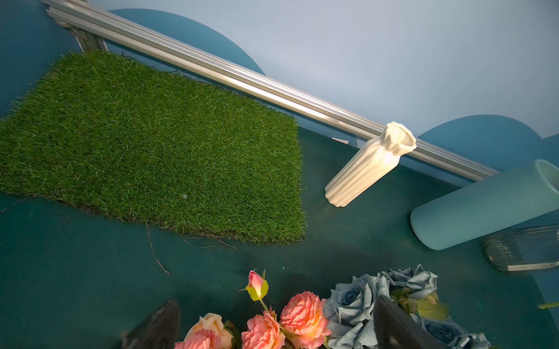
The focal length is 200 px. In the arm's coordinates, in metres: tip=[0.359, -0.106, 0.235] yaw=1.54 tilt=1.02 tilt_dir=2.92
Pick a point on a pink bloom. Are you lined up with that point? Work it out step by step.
Pink bloom: at (303, 321)
Going straight down, the gripper lands at: (229, 306)
Offset right in the image ~ 0.088 m
Offset up in the image ~ -0.017 m
Image right, in the arm's axes = (cos(yaw), sin(yaw)) = (cos(1.54), sin(1.54)) = (0.031, 1.000)
Image up, in the arm's axes = (-sin(yaw), cos(yaw)) = (-1.000, 0.031)
Move = offset right * image right + offset up * image up = 0.088 * (0.031, 1.000) + (-0.017) * (-1.000, 0.031) = (0.020, 0.087) m
Goal = tip + move = (0.359, -0.106) + (0.020, 0.087) = (0.379, -0.019) m
Distance to move = sqrt(0.020**2 + 0.087**2) = 0.089 m
Lined up (within 0.02 m)? 0.089 >= 0.02, so no
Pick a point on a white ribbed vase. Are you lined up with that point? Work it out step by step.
White ribbed vase: at (375, 159)
Going straight down, the gripper lands at: (229, 306)
Offset right in the image ~ 0.179 m
Offset up in the image ~ 0.176 m
Image right, in the arm's axes = (cos(yaw), sin(yaw)) = (cos(1.54), sin(1.54)) = (0.031, 1.000)
Image up, in the arm's axes = (-sin(yaw), cos(yaw)) = (-1.000, 0.031)
Move = offset right * image right + offset up * image up = 0.179 * (0.031, 1.000) + 0.176 * (-1.000, 0.031) = (-0.170, 0.184) m
Goal = tip + move = (0.359, -0.106) + (-0.170, 0.184) = (0.189, 0.078) m
Distance to move = sqrt((-0.170)**2 + 0.184**2) = 0.251 m
Lined up (within 0.02 m)? 0.251 >= 0.02, so no
